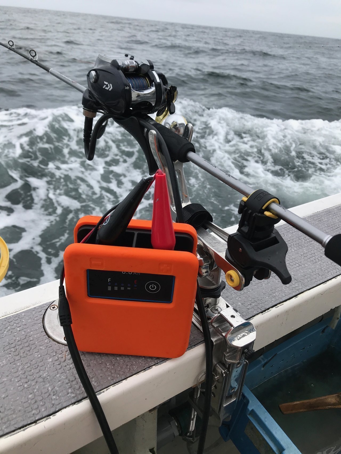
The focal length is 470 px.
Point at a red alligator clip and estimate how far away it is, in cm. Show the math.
Pixel: (161, 215)
Edge pixels: (159, 170), (163, 248)
Apparent size = sqrt((163 - 159)^2 + (248 - 170)^2) = 78 px
Real size: about 8.0 cm
Depth = focal length * real size / apparent size = 470 * 8.0 / 78 = 48.2 cm
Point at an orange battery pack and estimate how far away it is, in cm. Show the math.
Pixel: (132, 291)
Edge pixels: (65, 267), (192, 312)
Apparent size = sqrt((192 - 65)^2 + (312 - 267)^2) = 135 px
Real size: about 14.5 cm
Depth = focal length * real size / apparent size = 470 * 14.5 / 135 = 50.5 cm
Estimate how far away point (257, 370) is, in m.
0.807
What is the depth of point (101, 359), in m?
0.563
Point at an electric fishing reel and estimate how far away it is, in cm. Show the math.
Pixel: (124, 98)
Edge pixels: (83, 138), (153, 69)
Apparent size = sqrt((153 - 83)^2 + (138 - 69)^2) = 98 px
Real size: about 12.3 cm
Depth = focal length * real size / apparent size = 470 * 12.3 / 98 = 59.0 cm
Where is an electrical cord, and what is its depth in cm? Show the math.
Pixel: (93, 134)
Edge pixels: (85, 157), (104, 113)
Apparent size = sqrt((104 - 85)^2 + (157 - 113)^2) = 48 px
Real size: about 6.8 cm
Depth = focal length * real size / apparent size = 470 * 6.8 / 48 = 66.6 cm
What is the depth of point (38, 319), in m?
0.626
